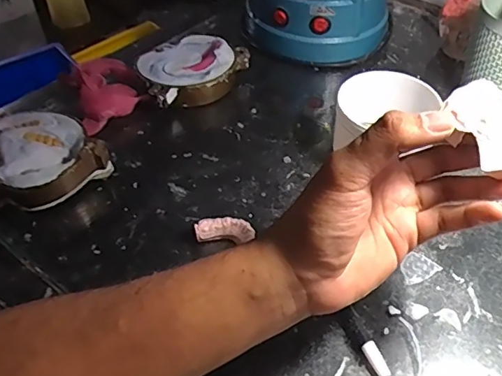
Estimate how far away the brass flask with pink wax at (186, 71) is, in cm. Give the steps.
Endpoints: (149, 87), (249, 55)
Actual size ≈ 11.4 cm
Size in pixels = √((249 − 149)² + (87 − 55)²) = 105 px
Focal length ≈ 500 px
Depth = focal length × actual size ÷ size in pixels = 500 × 11.4 ÷ 105 = 54.3 cm
